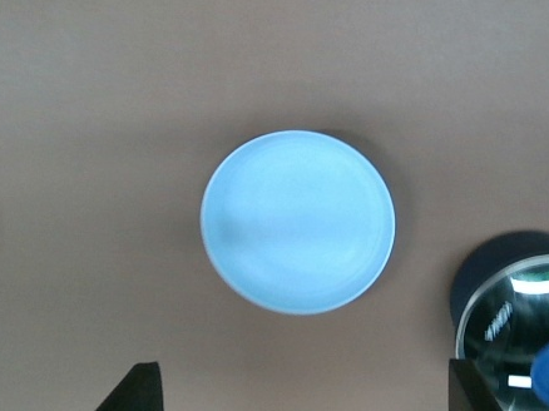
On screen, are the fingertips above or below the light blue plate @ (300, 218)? below
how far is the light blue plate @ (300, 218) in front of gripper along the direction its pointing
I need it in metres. about 0.352 m
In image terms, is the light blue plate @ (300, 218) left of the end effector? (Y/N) Y
